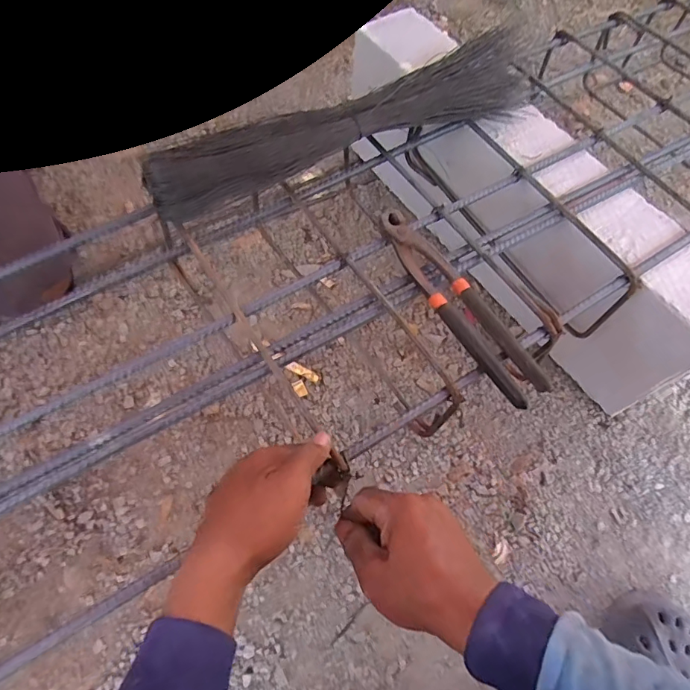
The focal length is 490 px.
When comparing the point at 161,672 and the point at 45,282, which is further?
the point at 45,282

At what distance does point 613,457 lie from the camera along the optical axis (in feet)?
1.996

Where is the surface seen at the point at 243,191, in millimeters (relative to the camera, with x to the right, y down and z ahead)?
(-101, -152, 480)

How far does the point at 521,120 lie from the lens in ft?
1.932

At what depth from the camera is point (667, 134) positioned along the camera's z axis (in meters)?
0.920

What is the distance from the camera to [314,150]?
48.2 cm

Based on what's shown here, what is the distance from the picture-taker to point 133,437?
15.87 inches

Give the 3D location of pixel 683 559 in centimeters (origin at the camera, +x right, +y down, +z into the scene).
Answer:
(39.0, 24.7, 55.9)

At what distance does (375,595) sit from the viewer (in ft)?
1.028

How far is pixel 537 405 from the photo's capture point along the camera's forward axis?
25.13 inches

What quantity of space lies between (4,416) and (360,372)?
1.433 feet

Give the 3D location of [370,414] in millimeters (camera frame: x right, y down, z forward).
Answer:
(33, 89, 621)

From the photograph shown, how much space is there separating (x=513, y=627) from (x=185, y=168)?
1.449 ft

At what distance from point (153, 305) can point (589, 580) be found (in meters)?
0.639

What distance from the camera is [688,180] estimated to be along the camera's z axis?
0.849 metres

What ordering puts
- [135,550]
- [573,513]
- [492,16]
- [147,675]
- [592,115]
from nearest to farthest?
[147,675] < [135,550] < [573,513] < [592,115] < [492,16]

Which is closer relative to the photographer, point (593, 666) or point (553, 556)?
point (593, 666)

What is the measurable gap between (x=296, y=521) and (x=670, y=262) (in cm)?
46.3

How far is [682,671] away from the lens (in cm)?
46.3

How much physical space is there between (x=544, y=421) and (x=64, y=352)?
62.9 cm

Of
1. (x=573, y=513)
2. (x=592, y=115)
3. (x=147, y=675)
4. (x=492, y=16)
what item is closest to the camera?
(x=147, y=675)

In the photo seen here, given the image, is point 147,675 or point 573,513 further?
point 573,513

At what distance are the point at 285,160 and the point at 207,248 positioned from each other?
294mm
